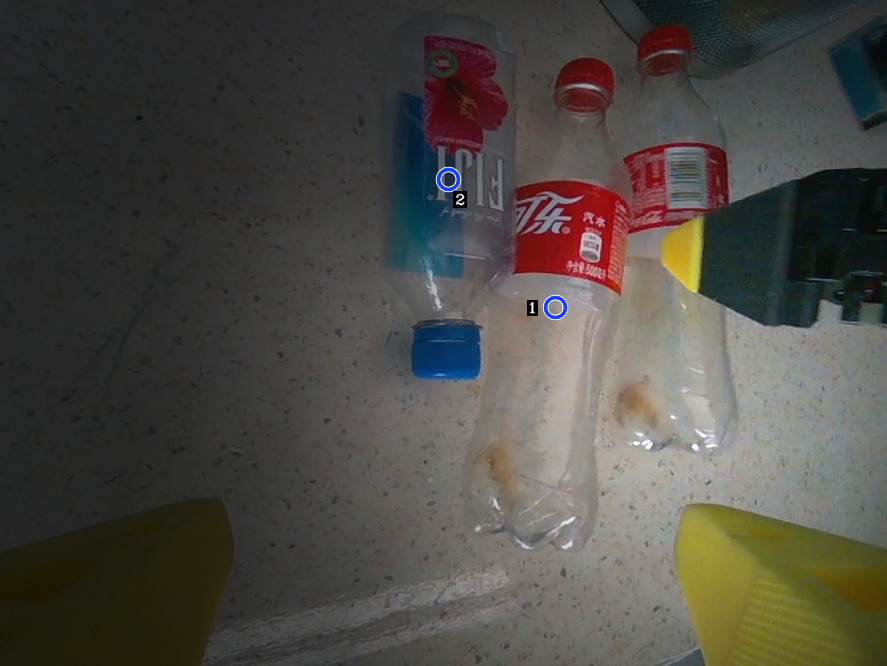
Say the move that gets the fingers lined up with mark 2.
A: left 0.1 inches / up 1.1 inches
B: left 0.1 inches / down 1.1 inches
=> A
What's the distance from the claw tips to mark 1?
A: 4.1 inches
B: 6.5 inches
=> B
